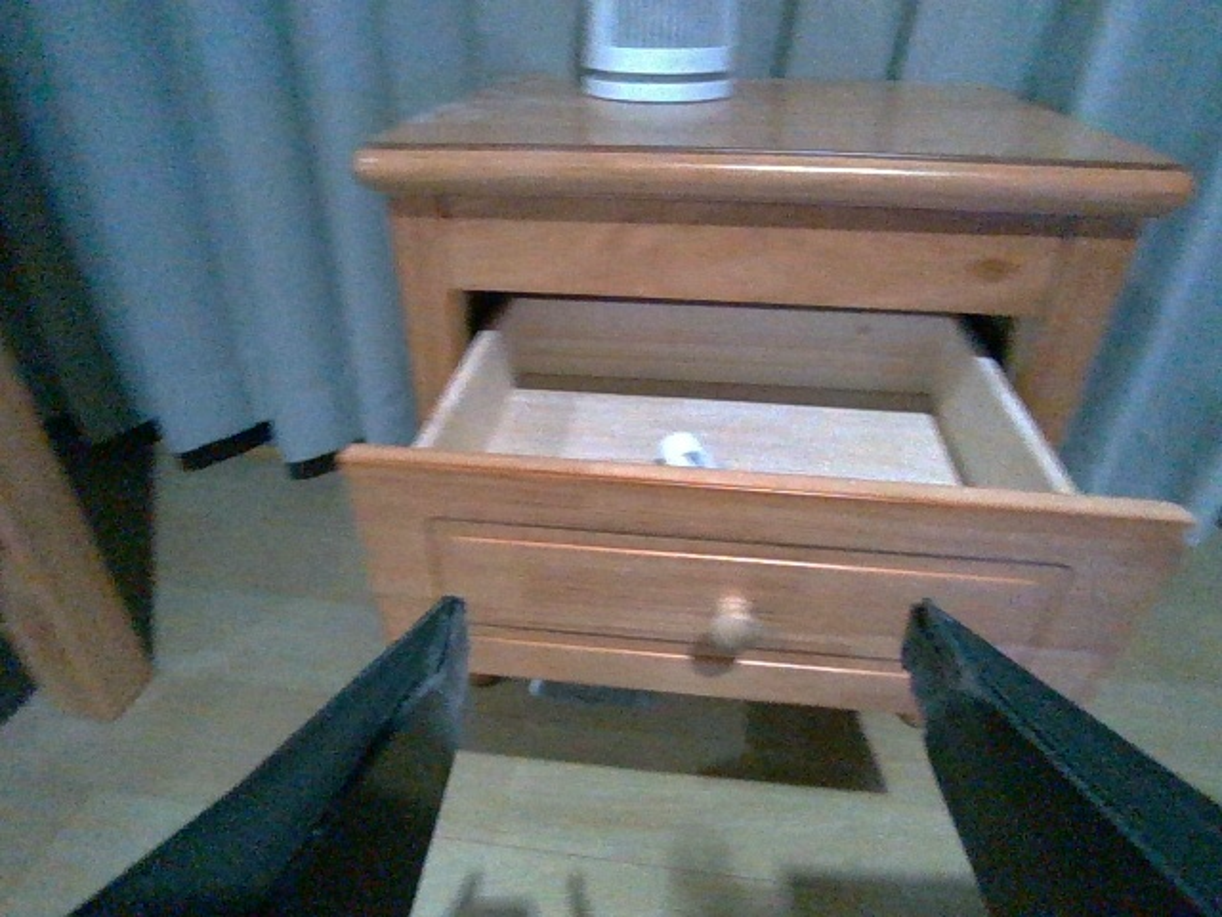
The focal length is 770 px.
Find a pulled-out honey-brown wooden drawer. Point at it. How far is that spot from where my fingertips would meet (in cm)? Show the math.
Where the fingertips would meet: pixel (677, 630), depth ~ 10.2 cm
Pulled-out honey-brown wooden drawer: pixel (753, 602), depth ~ 37.8 cm
Ahead = object depth - fingertip depth = 37.8 - 10.2 = 27.6 cm
Right of the fingertips ~ 6.2 cm
Down from the fingertips ~ 4.5 cm
Total distance = sqrt(ahead**2 + right**2 + down**2) = sqrt(27.6**2 + 6.2**2 + 4.5**2) = 28.6 cm
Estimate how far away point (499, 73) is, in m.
0.768
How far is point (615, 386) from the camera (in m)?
0.626
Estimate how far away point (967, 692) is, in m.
0.085
